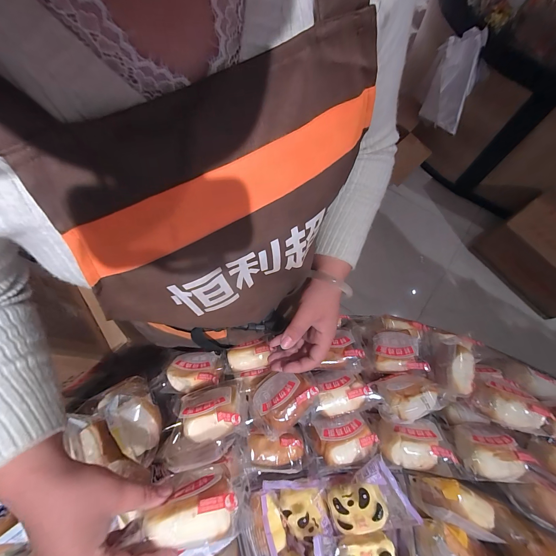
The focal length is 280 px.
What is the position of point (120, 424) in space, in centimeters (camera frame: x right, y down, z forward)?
(-23.0, 21.4, 40.3)

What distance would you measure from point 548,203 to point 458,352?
4.011 ft

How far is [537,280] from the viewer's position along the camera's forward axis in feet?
4.203

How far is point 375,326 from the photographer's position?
0.585 metres

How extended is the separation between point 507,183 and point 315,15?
1535 mm

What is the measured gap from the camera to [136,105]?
0.167 meters

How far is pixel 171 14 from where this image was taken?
0.157m

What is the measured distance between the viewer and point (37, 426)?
0.260m

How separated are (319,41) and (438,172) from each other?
5.280 ft

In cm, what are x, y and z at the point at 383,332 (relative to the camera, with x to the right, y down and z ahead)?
(19.7, 10.2, 51.6)

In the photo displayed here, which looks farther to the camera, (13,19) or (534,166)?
(534,166)

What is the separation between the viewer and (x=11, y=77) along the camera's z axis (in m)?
0.139

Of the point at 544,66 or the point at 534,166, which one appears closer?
the point at 544,66

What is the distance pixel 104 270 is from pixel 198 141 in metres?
0.117

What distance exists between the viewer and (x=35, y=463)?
242mm

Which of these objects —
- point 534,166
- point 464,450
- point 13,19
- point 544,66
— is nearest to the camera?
point 13,19

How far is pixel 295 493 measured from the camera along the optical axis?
15.83 inches

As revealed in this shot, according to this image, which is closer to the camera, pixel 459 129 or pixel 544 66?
pixel 544 66

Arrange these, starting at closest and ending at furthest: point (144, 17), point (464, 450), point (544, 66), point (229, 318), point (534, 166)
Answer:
point (144, 17), point (229, 318), point (464, 450), point (544, 66), point (534, 166)

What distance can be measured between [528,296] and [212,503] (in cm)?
166.5

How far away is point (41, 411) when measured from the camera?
0.886 ft

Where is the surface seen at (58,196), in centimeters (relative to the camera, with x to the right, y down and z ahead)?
(-13.4, -5.0, 16.8)

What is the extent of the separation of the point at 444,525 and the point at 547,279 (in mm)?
1372
